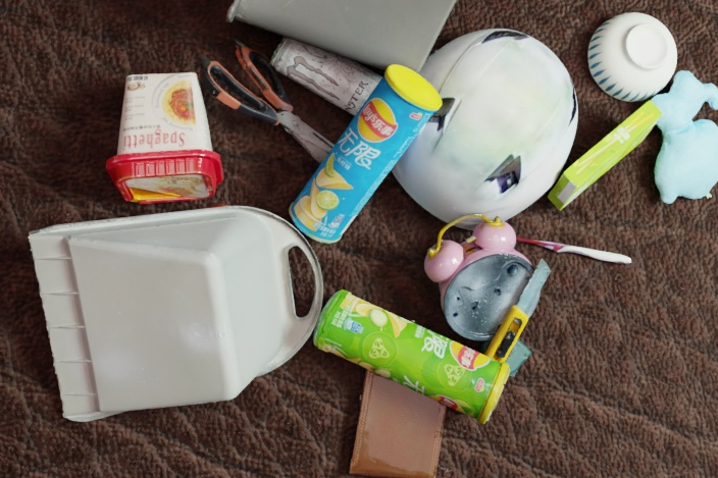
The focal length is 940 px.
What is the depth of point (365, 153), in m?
1.01
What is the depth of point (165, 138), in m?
0.98
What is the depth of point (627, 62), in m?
1.18
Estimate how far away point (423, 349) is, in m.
1.02
